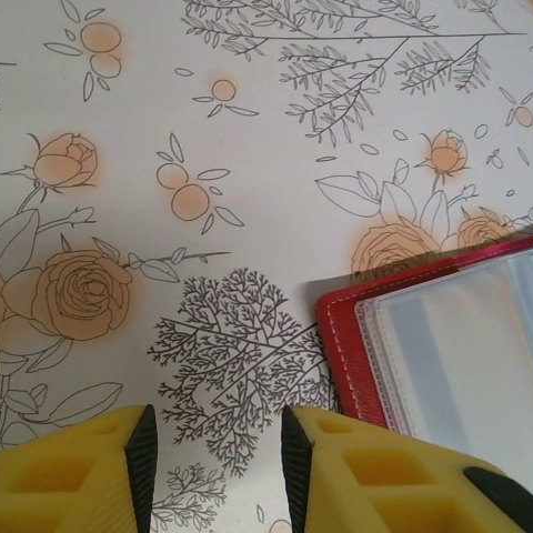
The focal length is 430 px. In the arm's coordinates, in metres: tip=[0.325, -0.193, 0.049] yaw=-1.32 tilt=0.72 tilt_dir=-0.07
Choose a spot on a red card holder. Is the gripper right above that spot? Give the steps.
Red card holder: pixel (347, 355)
Going straight down, the gripper lands at: (188, 411)
Gap right in the image ≈ 0.048 m
Gap up in the image ≈ 0.015 m
Image right, in the arm's axes = (cos(yaw), sin(yaw)) = (cos(-1.32), sin(-1.32)) = (0.248, -0.969)
Image up, in the arm's axes = (-sin(yaw), cos(yaw)) = (0.969, 0.248)
Move = gap right · image right + gap up · image up = 0.048 · (0.248, -0.969) + 0.015 · (0.969, 0.248) = (0.026, -0.043) m
New position = tip + move = (0.325, -0.193) + (0.026, -0.043) = (0.351, -0.236) m
Distance to move = √(0.026² + (-0.043)²) = 0.050 m
Lined up (within 0.02 m)? 0.050 ≥ 0.02, so no
